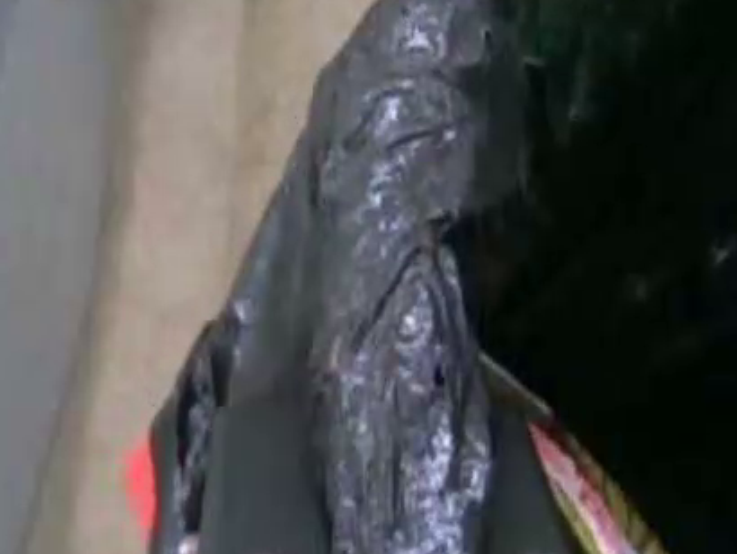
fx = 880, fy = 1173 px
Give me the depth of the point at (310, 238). approximately 13.1 cm
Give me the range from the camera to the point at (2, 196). approximately 63.3 cm
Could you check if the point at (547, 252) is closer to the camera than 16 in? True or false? true
